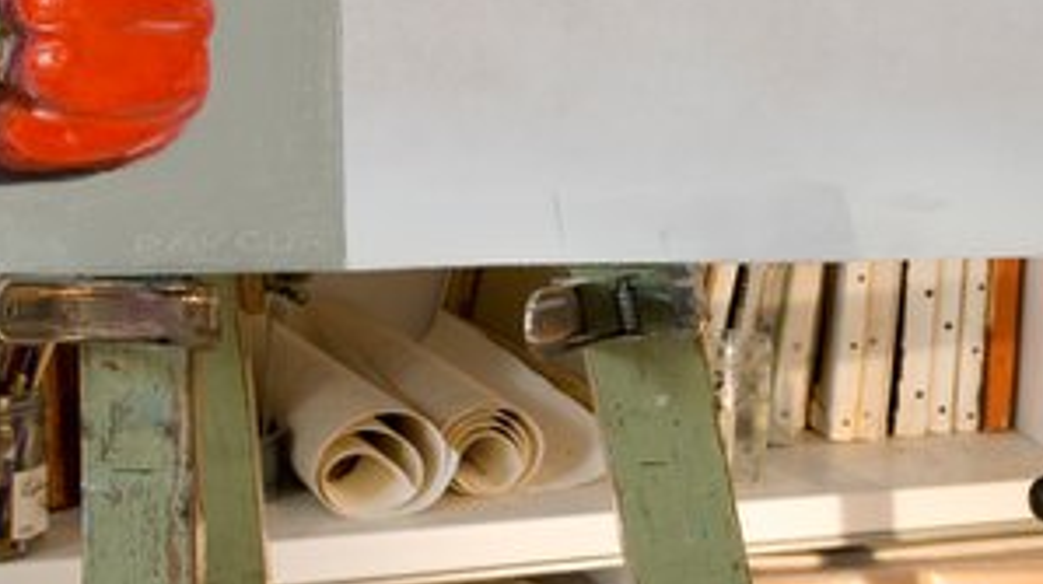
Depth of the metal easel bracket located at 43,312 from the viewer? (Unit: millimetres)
about 1281 mm
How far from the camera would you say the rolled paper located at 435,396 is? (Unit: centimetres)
about 183.4 cm
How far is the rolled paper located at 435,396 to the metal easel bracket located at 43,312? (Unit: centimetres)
about 56.5 cm
